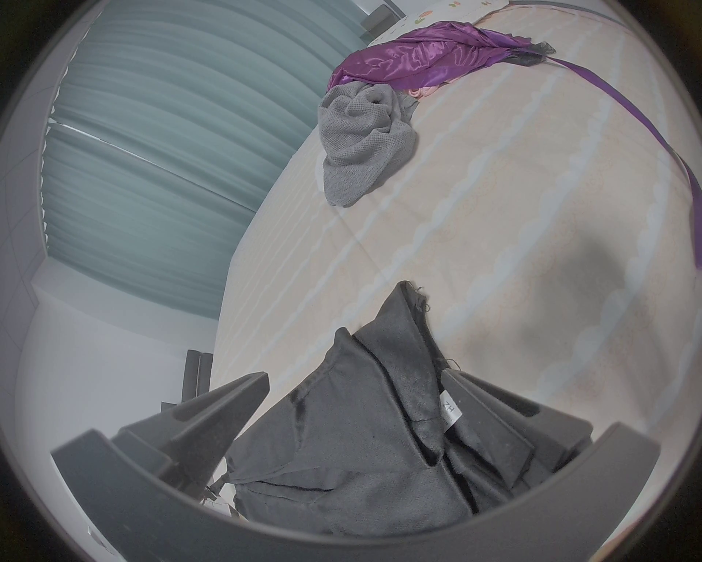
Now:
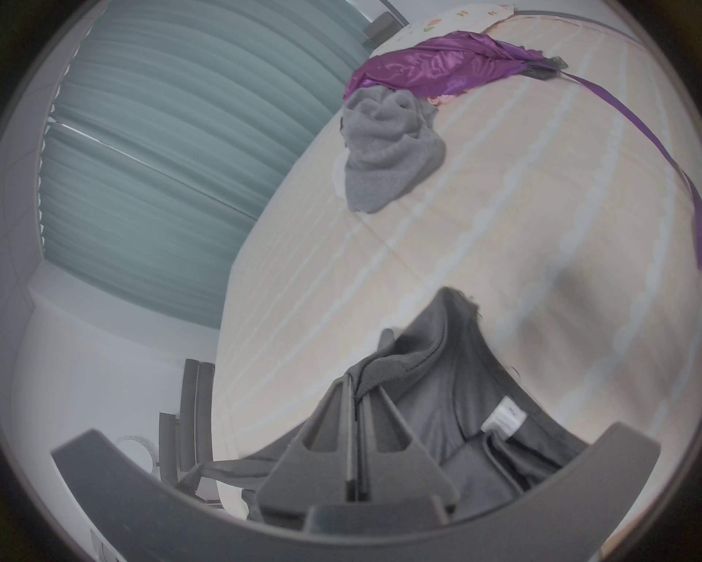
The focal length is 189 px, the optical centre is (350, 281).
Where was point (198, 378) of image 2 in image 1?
[199, 368]
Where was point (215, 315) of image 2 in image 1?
[215, 306]
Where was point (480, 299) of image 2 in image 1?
[429, 290]
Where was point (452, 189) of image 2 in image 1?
[417, 181]
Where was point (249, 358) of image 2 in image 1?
[240, 346]
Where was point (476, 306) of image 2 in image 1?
[425, 297]
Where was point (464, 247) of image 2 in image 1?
[421, 238]
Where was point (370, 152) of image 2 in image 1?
[342, 148]
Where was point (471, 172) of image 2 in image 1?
[437, 164]
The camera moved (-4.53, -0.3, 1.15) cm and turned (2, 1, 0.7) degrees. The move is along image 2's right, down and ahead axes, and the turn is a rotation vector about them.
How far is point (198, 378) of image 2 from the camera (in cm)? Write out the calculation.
Match in image 1: (199, 368)
Lens distortion: too large to triangulate
Depth by eye ~ 157.4 cm
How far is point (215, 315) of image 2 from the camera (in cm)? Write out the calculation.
Match in image 1: (215, 306)
Lens distortion: too large to triangulate
Depth by eye ~ 192.4 cm
